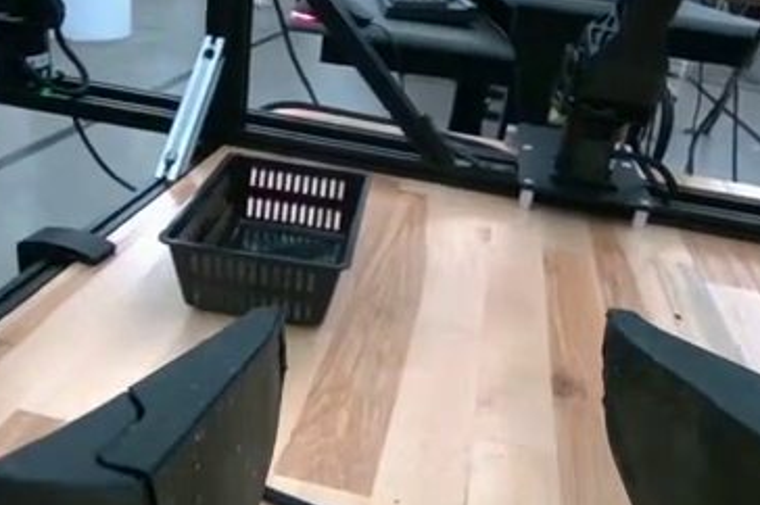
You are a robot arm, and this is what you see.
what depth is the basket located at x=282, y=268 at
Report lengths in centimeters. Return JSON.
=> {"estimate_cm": 39.2}
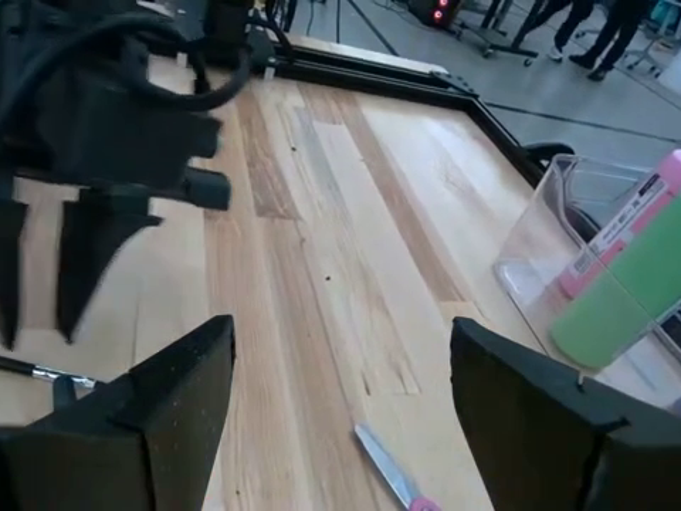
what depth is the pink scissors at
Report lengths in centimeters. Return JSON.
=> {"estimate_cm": 24.3}
